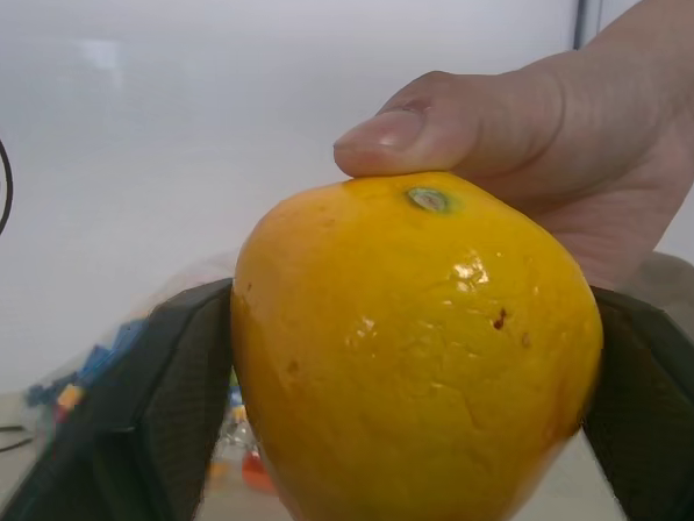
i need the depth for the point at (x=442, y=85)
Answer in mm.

The point at (x=442, y=85) sits about 102 mm away.

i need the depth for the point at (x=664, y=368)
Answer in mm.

The point at (x=664, y=368) sits about 66 mm away.

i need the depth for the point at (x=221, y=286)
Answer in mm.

The point at (x=221, y=286) sits about 92 mm away.

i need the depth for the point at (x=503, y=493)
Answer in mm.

The point at (x=503, y=493) sits about 69 mm away.

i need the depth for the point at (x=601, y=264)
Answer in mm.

The point at (x=601, y=264) sits about 143 mm away.

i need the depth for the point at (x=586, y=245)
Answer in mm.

The point at (x=586, y=245) sits about 143 mm away.

